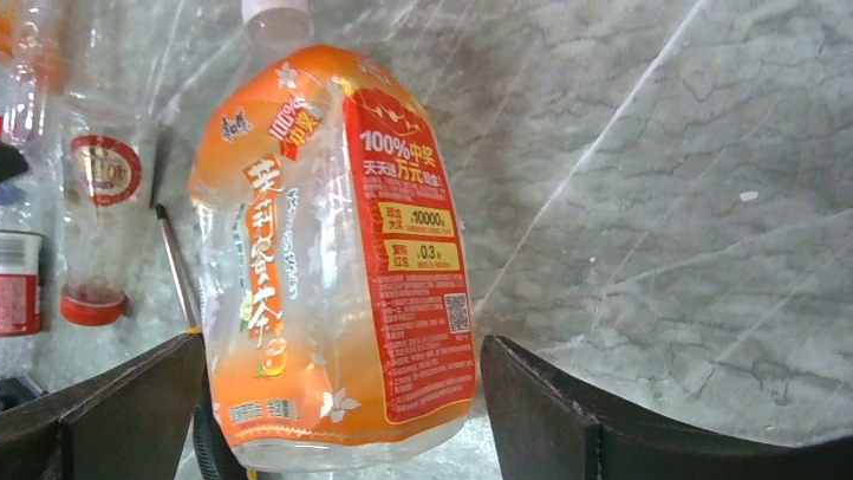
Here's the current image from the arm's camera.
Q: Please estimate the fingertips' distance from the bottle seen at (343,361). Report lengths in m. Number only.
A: 0.005
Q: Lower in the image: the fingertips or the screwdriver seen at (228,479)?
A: the screwdriver seen at (228,479)
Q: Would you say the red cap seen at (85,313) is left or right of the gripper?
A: left
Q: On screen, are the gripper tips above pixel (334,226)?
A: no
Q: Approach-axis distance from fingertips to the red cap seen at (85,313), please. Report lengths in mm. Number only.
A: 126
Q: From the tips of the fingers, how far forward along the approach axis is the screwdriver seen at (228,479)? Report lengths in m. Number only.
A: 0.010
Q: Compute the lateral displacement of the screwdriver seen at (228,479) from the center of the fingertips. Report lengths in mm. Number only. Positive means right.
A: -63
